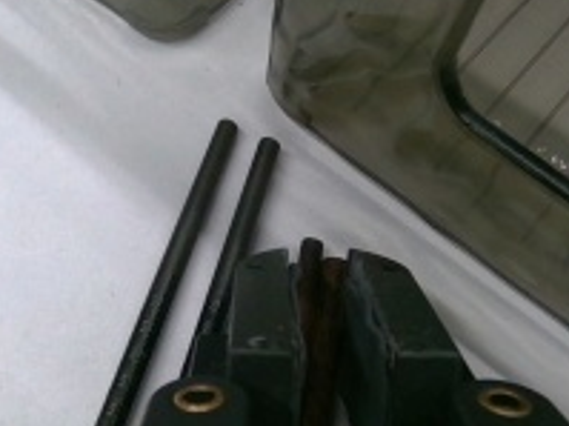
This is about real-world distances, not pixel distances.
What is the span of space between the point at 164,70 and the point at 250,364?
0.083m

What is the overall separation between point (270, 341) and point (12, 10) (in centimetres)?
10.8

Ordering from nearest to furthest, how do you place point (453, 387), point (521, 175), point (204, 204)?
point (453, 387) < point (521, 175) < point (204, 204)

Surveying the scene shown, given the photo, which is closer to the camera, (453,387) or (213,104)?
(453,387)

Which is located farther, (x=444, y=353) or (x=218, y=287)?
(x=218, y=287)

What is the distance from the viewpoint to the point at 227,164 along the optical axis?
0.125 metres

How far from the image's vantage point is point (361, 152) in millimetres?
119

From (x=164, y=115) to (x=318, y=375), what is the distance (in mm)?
65

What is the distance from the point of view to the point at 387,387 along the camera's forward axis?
69 millimetres

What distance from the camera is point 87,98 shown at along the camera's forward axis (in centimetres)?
12.9

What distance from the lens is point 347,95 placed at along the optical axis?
0.111 metres

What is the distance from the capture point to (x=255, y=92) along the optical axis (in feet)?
0.433

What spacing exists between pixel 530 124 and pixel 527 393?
8.0 centimetres

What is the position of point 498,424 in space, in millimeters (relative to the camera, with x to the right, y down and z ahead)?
(21, 21, 62)

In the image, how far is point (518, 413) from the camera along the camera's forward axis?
0.209 ft

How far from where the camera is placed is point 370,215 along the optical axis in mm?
122

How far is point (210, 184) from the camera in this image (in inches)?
4.76

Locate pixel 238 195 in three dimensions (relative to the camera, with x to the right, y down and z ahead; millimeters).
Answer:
(-9, -3, 120)

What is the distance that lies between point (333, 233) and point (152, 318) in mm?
37

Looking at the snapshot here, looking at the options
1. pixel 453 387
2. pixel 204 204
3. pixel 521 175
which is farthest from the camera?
pixel 204 204

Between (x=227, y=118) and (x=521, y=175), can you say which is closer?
(x=521, y=175)

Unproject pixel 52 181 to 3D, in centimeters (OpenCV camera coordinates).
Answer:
(-4.5, -0.6, 12.0)

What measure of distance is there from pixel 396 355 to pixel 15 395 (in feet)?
0.223
